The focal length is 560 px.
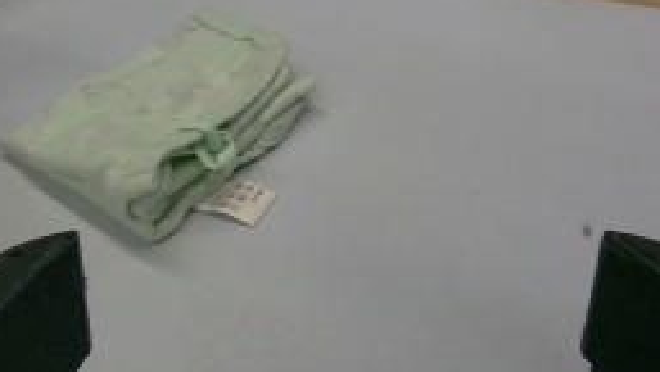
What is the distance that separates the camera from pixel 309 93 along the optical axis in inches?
10.44

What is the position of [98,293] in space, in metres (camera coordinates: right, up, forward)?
(-0.078, -0.036, 0.181)

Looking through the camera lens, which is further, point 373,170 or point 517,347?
point 373,170

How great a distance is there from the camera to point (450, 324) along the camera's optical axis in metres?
0.172

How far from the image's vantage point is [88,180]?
0.659 ft

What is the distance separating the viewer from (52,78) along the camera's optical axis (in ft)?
0.988

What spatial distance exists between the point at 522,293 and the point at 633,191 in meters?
0.074

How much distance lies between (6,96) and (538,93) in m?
0.272

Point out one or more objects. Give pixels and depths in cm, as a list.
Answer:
- cloth (165,121): 23.0 cm

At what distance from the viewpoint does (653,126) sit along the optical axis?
25.5cm

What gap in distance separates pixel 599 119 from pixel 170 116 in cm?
18.9

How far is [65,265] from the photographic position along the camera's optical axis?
3.20 inches

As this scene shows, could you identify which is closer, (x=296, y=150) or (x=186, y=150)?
(x=186, y=150)

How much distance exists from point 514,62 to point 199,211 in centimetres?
18.8

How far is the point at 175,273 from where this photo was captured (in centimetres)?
18.9

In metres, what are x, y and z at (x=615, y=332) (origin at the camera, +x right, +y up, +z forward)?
(0.045, -0.023, 0.090)

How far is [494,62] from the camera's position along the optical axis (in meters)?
0.305

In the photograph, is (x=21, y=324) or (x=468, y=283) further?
(x=468, y=283)
